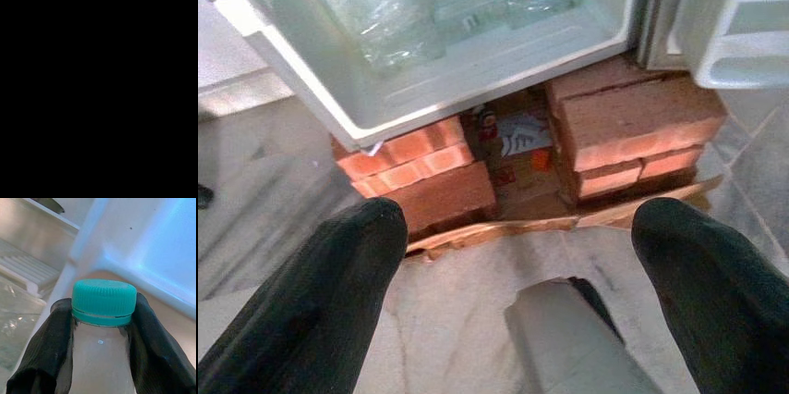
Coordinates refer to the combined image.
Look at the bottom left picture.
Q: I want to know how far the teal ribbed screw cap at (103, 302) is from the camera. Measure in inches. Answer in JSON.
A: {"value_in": 2.7}
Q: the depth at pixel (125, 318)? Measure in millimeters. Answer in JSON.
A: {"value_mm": 74}
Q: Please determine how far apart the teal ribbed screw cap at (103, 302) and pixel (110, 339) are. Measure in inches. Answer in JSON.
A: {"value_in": 0.8}
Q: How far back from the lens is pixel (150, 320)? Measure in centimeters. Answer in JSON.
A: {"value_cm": 7.0}
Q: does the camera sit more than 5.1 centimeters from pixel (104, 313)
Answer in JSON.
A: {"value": true}
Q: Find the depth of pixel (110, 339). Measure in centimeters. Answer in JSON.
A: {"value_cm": 7.9}
